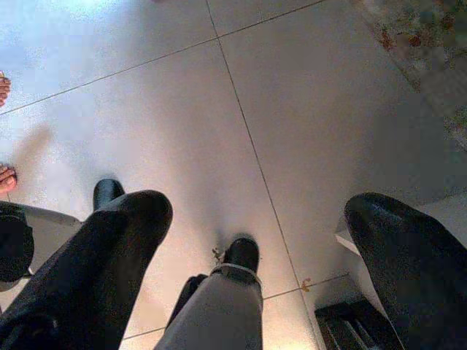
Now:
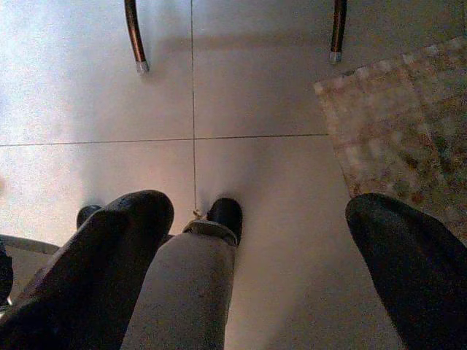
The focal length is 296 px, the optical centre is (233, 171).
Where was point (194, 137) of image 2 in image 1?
[217, 36]
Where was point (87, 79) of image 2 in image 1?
[104, 17]
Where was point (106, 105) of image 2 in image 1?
[128, 34]
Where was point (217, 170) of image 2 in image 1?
[247, 58]
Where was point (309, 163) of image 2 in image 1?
[331, 25]
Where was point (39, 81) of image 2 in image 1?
[62, 34]
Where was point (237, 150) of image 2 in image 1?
[260, 34]
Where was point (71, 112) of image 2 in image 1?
[98, 51]
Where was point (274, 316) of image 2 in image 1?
[345, 175]
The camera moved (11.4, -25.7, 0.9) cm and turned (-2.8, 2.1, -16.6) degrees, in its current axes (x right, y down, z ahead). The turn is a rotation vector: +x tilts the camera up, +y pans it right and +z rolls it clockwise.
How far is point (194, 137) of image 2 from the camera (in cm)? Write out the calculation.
Same point in image 1: (217, 36)
Lens distortion: small
With the camera's turn undone = (217, 36) rotated by (2.8, -2.1, 16.6) degrees = (248, 18)
Disparity in y = 18 - 137 = -119 px
Pixels from centre = 18 - 171 = -153 px
Depth = (focal length * move down - pixels from centre * move ahead) / disparity = (296 * (-25.7) - (-153) * 0.9) / (-119) = (-7607.2 - (-137.7)) / (-119) = -7469.5 / (-119) = 62.8 cm
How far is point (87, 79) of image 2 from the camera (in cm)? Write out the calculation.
Same point in image 1: (104, 17)
Lens distortion: small
With the camera's turn undone = (104, 17) rotated by (2.8, -2.1, 16.6) degrees = (141, -38)
Disparity in y = -38 - 79 = -117 px
Pixels from centre = -38 - 171 = -209 px
Depth = (focal length * move down - pixels from centre * move ahead) / disparity = (296 * (-25.7) - (-209) * 0.9) / (-117) = (-7607.2 - (-188.1)) / (-117) = -7419.1 / (-117) = 63.4 cm
